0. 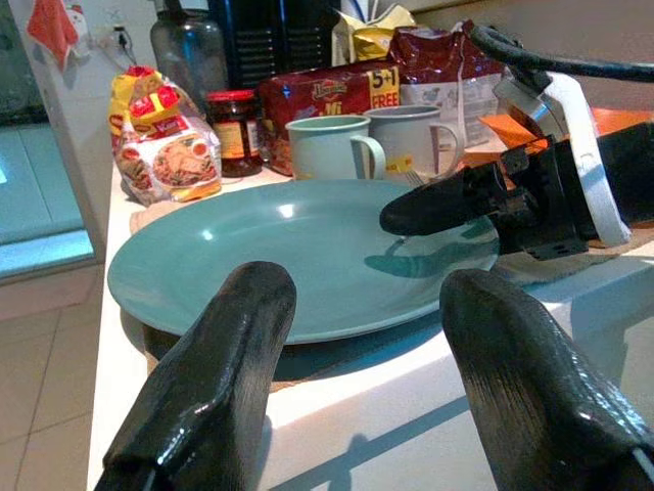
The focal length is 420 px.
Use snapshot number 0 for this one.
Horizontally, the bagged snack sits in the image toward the left.
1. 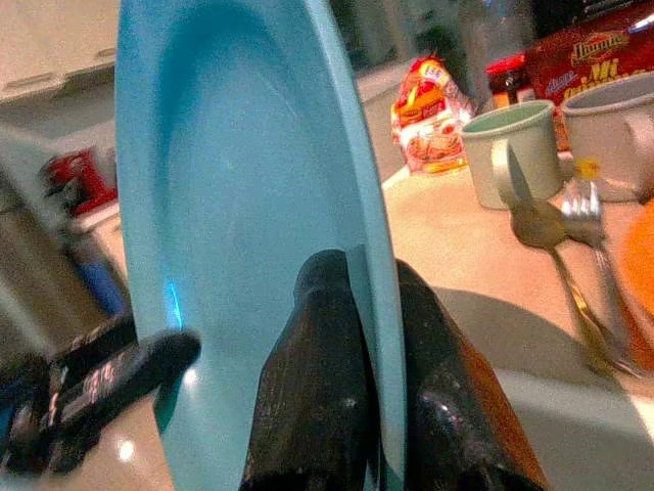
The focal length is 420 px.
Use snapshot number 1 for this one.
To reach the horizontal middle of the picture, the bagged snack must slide left.
